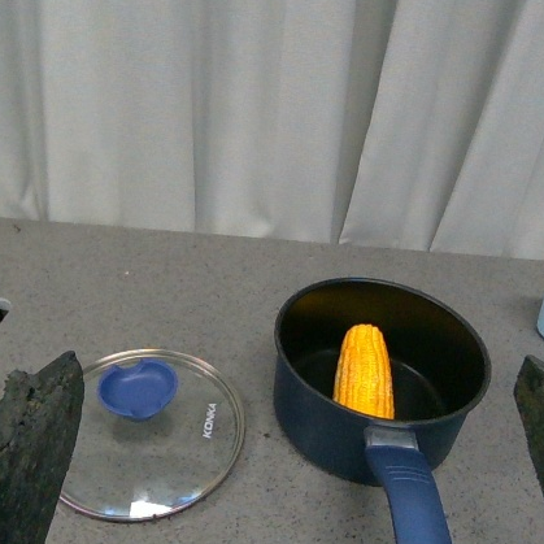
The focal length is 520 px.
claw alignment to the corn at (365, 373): 8.4 centimeters right, then 20.5 centimeters down
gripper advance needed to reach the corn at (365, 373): 23.9 centimeters
